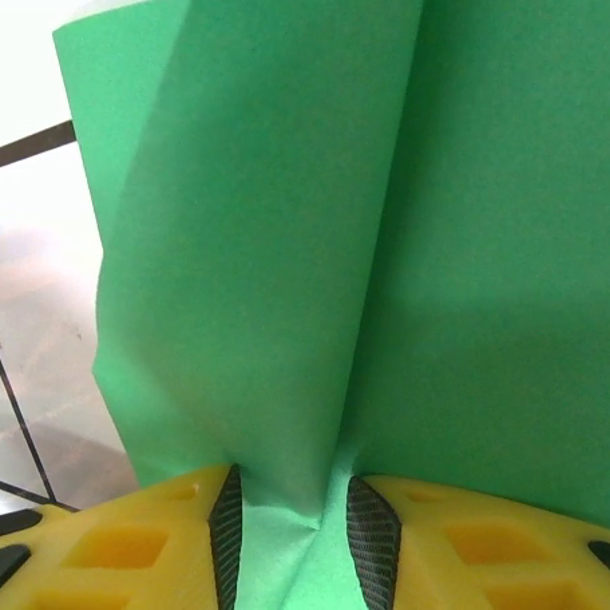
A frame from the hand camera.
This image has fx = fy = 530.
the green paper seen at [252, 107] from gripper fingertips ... 0.064m
